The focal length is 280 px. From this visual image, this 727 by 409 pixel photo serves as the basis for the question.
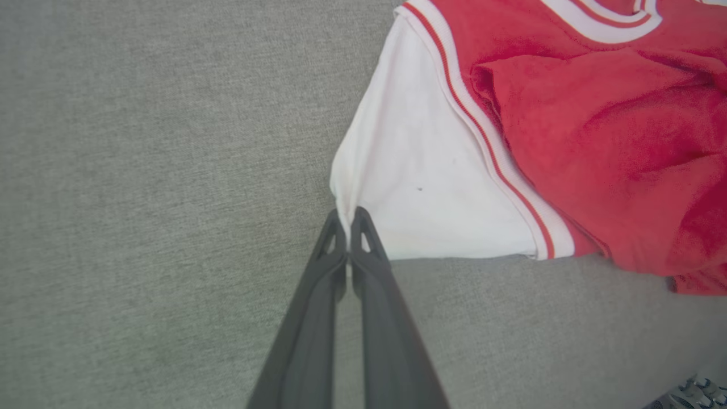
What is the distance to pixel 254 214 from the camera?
137 mm

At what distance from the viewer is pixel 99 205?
0.421 feet

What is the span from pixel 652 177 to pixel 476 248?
12.7 centimetres

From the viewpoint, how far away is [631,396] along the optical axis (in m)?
0.163

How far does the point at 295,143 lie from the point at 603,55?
0.652ft

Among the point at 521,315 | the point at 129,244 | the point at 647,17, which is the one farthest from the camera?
the point at 647,17

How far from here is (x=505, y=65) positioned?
15.5cm

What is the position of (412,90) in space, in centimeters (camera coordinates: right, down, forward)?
(2.7, -5.7, 14.9)

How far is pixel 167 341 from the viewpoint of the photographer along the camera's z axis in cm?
12.4

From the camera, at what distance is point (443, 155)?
150 mm

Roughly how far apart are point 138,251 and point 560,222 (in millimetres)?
214

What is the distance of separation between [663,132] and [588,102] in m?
0.061

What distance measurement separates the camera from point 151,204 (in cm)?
13.1

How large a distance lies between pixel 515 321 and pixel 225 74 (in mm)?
209

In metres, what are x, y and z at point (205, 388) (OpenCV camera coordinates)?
(-0.072, 0.089, 0.124)

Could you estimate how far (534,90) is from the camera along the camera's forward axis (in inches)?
6.14

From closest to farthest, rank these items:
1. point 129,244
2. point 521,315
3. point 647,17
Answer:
point 129,244 < point 521,315 < point 647,17

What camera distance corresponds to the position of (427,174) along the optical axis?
0.480ft

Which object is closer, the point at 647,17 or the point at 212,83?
the point at 212,83

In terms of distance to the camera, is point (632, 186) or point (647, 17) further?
point (647, 17)

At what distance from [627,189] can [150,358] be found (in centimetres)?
27.3

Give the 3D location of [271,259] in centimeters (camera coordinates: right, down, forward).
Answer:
(-4.4, 3.1, 13.5)

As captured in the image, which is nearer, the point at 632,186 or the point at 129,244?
the point at 129,244
